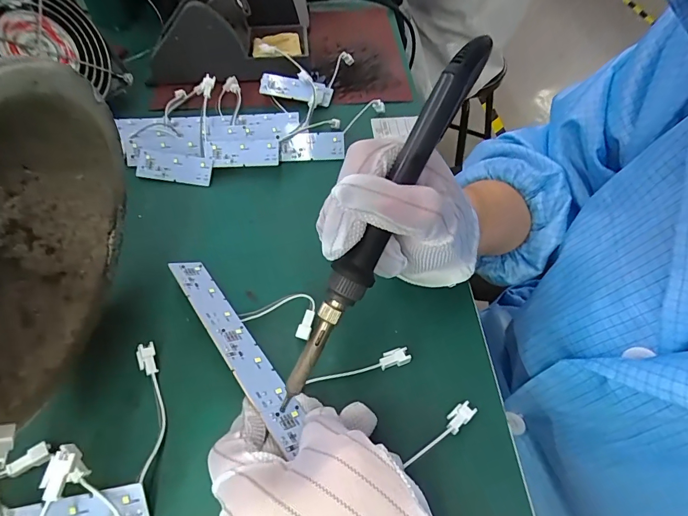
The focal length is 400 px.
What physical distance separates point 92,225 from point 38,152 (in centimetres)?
5.4

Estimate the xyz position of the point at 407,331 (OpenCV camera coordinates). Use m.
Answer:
(0.041, 0.047, 0.258)

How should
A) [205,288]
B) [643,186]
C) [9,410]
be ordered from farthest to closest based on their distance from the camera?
[205,288] > [643,186] > [9,410]

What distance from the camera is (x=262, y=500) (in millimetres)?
149

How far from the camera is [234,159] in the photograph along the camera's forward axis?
0.354m

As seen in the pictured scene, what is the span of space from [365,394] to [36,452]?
7.13 inches

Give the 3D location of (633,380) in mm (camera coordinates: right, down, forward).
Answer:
(134, 57, 186)

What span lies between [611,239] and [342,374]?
0.584 feet

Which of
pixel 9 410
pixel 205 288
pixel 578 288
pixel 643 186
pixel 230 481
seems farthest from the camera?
pixel 205 288

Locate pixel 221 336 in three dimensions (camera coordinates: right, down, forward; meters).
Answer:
(-0.075, 0.048, 0.245)

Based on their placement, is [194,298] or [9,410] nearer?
[9,410]

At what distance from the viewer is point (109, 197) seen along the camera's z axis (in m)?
0.258

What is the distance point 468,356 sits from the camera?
24.8 cm

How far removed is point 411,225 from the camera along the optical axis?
18.0 centimetres

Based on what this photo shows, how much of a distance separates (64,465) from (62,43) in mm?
376

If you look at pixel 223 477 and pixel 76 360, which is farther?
pixel 76 360

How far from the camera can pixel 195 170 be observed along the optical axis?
0.350 meters

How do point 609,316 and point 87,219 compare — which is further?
point 87,219

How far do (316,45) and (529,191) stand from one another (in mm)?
333

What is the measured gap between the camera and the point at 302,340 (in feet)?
0.846

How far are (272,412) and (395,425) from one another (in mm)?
73

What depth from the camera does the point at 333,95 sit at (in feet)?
1.428

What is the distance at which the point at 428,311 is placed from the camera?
26.1 centimetres
